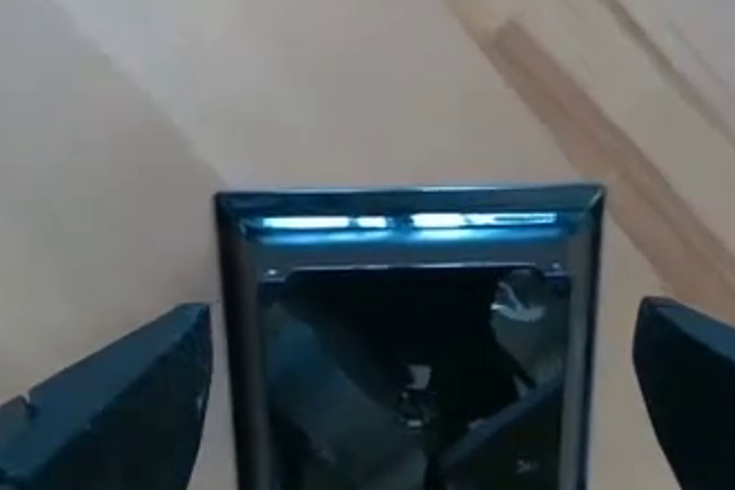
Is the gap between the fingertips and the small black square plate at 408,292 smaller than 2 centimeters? Yes.
